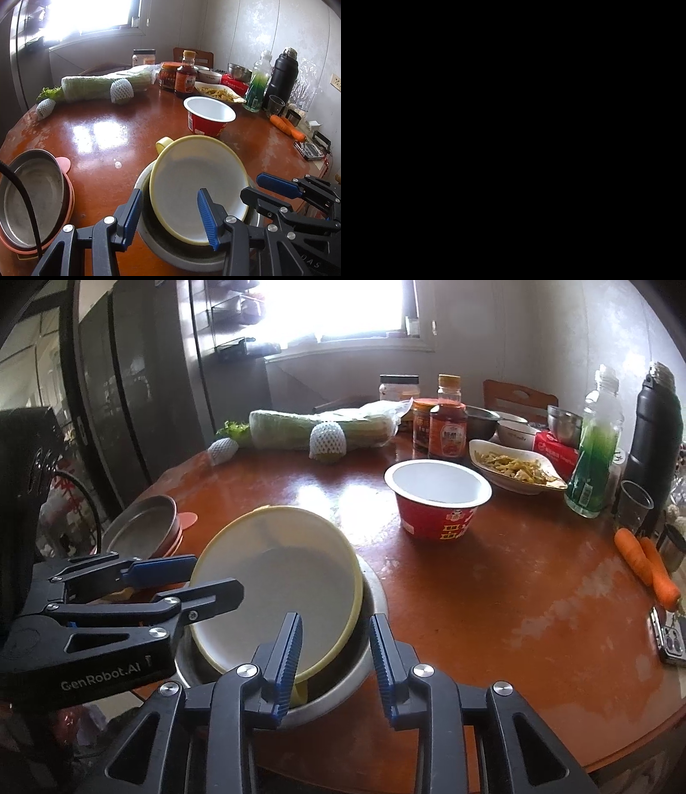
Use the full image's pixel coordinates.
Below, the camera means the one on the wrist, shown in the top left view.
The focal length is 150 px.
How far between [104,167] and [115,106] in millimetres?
214

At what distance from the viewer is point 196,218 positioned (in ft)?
0.411

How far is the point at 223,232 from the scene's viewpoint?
62 millimetres

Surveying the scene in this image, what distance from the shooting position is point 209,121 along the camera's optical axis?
0.253 m

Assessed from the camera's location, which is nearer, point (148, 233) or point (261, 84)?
point (148, 233)

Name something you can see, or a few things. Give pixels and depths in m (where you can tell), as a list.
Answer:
- black flask (281, 77): 0.383 m
- steel bowl (173, 256): 0.087 m
- phone (311, 150)
- steel plate (31, 195)
- round brown table (102, 136): 0.264 m
- red paper cup (208, 117)

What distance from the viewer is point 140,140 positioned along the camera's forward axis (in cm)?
26.5

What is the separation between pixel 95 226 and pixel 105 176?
5.61 inches

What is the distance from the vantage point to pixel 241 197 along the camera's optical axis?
122 mm

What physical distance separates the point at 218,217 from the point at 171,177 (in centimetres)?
7.3

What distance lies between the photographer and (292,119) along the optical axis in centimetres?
41.6

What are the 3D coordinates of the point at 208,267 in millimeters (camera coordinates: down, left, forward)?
(104, -31, 78)

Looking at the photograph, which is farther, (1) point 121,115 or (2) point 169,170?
(1) point 121,115

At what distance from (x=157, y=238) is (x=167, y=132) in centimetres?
21.5

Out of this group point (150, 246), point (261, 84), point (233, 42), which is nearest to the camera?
point (150, 246)

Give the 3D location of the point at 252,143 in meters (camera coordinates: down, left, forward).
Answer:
(0.010, -0.191, 0.298)

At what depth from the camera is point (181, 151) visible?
15.2 cm

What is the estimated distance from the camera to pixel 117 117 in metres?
0.324
